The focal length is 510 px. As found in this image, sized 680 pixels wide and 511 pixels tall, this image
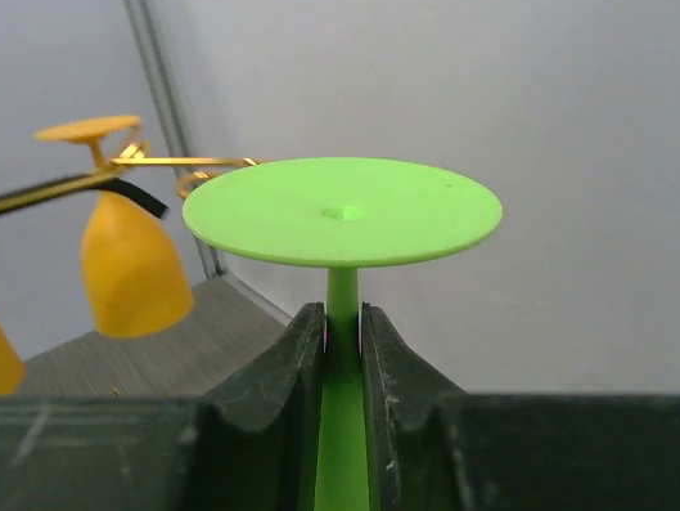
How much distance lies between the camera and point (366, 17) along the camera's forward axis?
35.3 cm

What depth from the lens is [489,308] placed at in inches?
14.21

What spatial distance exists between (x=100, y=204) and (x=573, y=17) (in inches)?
14.01

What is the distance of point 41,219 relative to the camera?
0.662m

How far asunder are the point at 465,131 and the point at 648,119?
11.1 cm

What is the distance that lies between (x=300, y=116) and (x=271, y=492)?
44.1cm

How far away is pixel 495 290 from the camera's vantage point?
0.349 meters

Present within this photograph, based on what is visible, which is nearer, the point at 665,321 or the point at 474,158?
the point at 665,321

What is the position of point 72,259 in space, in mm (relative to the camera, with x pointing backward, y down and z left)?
(-699, 5, 369)

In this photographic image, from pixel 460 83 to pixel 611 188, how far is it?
0.110 metres

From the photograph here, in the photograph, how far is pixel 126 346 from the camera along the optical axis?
63.1 centimetres

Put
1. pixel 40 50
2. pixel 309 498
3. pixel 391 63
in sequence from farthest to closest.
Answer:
pixel 40 50 → pixel 391 63 → pixel 309 498

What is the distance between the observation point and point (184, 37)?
0.607 m

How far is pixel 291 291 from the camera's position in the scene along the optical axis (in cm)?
62.8

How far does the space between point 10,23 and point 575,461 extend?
736mm

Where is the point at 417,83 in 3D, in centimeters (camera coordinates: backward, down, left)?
(-33.8, -11.6, -5.2)

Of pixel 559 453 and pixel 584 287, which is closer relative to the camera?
pixel 559 453

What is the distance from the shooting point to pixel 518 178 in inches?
11.82

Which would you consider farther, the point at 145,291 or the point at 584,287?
the point at 145,291

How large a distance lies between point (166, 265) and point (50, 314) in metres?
0.384

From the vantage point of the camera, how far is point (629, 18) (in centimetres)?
22.1

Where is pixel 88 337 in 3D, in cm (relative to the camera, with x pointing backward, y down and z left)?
(-66.4, 10.8, 33.0)

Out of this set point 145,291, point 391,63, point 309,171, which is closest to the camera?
point 309,171
